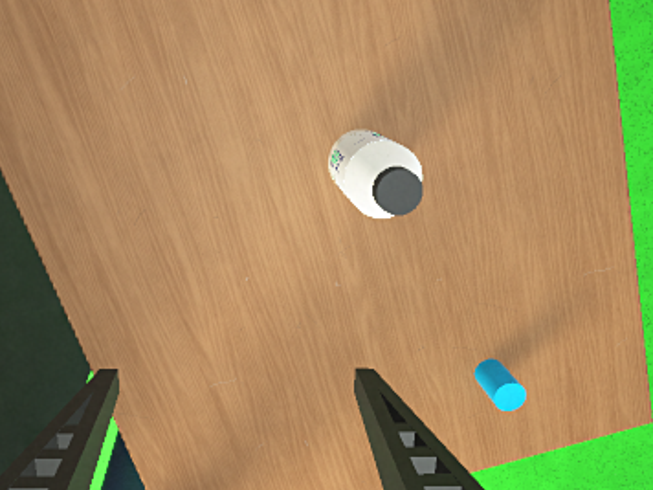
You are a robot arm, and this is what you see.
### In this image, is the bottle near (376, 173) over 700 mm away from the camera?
no

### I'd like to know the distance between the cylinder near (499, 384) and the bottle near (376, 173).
252 mm

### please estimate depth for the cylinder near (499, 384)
564 mm

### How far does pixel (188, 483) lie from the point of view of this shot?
597 mm

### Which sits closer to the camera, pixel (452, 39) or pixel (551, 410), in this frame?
pixel (452, 39)

